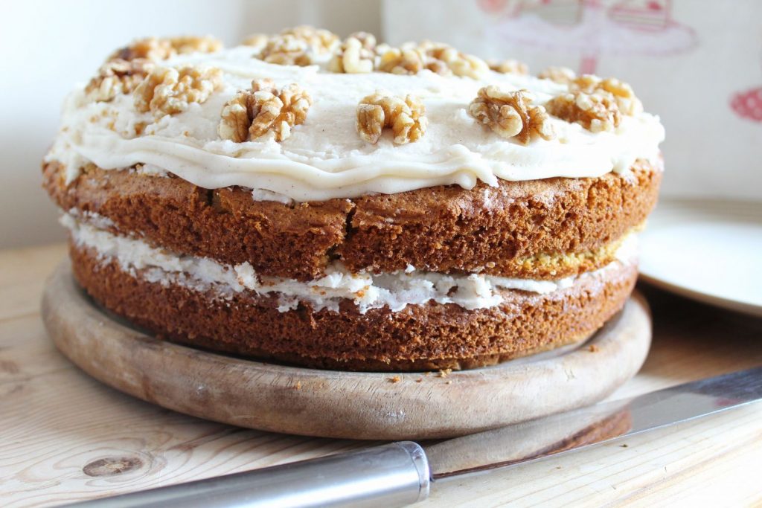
camera range to the point at x=208, y=279:
406 mm
d(the wooden plank at x=339, y=389, the carrot cake at x=353, y=200):
63 mm
camera-to-cream cheese frosting at x=339, y=142 distance:
389 mm
the carrot cake depth estimate:
378 mm
the cream cheese frosting at x=339, y=142 / the point at x=195, y=423 distance:
109 mm
the wooden plank at x=339, y=389 range from camera:
385 mm
